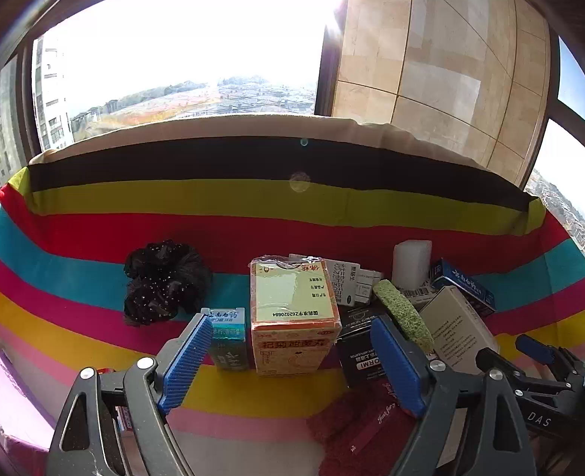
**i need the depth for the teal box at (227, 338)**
12.9cm

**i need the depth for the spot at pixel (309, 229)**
23.4cm

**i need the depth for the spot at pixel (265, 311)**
11.7cm

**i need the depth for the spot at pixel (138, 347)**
16.7cm

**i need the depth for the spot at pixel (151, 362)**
6.6cm

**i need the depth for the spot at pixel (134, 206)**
21.9cm

